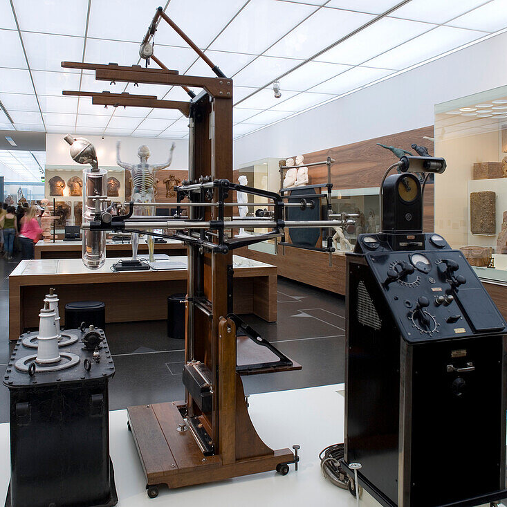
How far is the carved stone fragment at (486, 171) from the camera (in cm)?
512.9
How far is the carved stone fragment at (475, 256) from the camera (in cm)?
518.8
